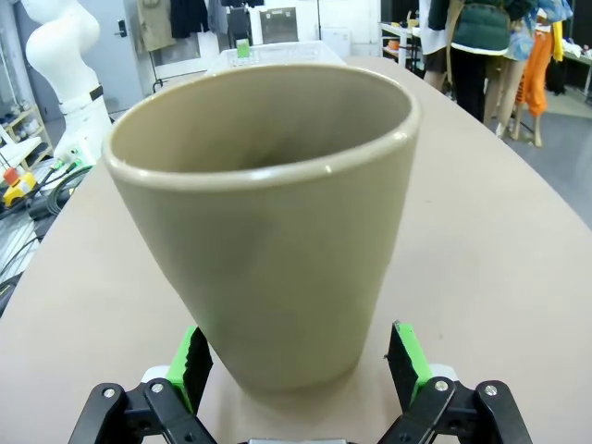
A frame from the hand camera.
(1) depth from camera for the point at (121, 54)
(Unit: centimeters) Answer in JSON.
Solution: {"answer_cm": 292.2}
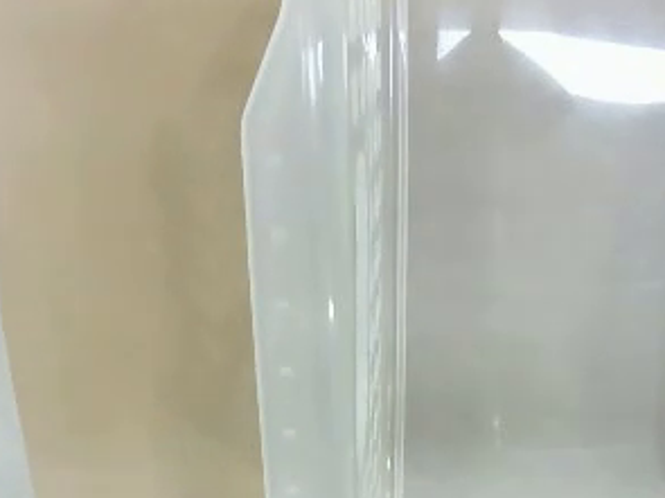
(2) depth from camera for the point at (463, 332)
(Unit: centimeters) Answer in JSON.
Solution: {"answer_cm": 18.8}
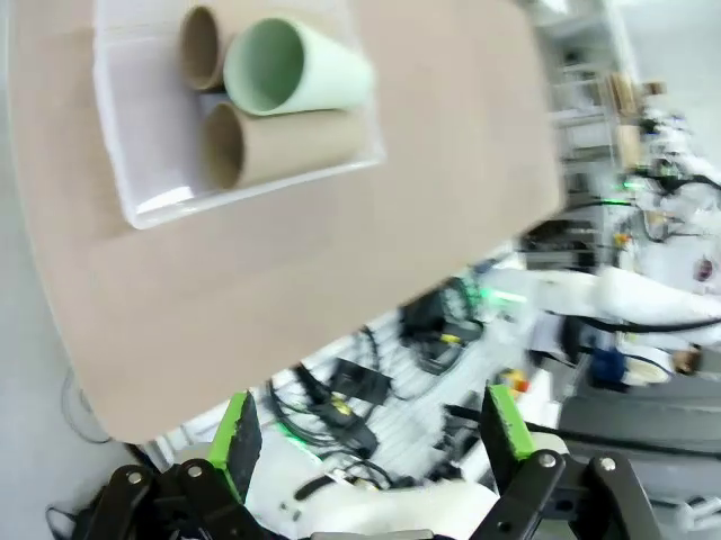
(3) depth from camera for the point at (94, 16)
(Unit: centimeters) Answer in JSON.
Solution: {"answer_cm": 28.5}
